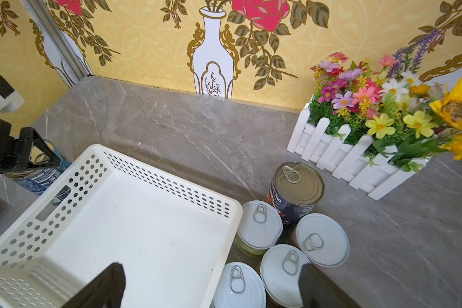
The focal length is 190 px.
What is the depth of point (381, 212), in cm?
36.5
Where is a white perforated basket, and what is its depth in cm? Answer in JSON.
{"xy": [137, 217], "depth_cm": 38.5}
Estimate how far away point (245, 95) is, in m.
0.58
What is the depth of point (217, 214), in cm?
36.0
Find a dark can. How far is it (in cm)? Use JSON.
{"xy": [297, 184], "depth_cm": 28.6}
